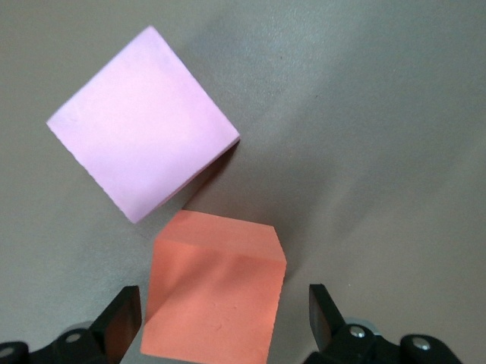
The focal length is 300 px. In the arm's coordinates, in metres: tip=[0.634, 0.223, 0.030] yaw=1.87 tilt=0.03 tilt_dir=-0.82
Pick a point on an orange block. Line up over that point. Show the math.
Orange block: at (213, 291)
Spot straight below the gripper: (225, 290)
Gap right in the image ≈ -0.003 m
Gap up in the image ≈ 0.014 m
Image right, in the arm's axes = (cos(yaw), sin(yaw)) = (cos(1.87), sin(1.87)) = (-0.295, 0.956)
Image up, in the arm's axes = (-sin(yaw), cos(yaw)) = (-0.956, -0.295)
Move = gap right × image right + gap up × image up = -0.003 × (-0.295, 0.956) + 0.014 × (-0.956, -0.295) = (-0.012, -0.007) m
New position = tip + move = (0.634, 0.223) + (-0.012, -0.007) = (0.622, 0.216) m
Distance to move = √((-0.012)² + (-0.007)²) = 0.014 m
Already lined up (within 0.02 m)? 0.014 < 0.02, so yes
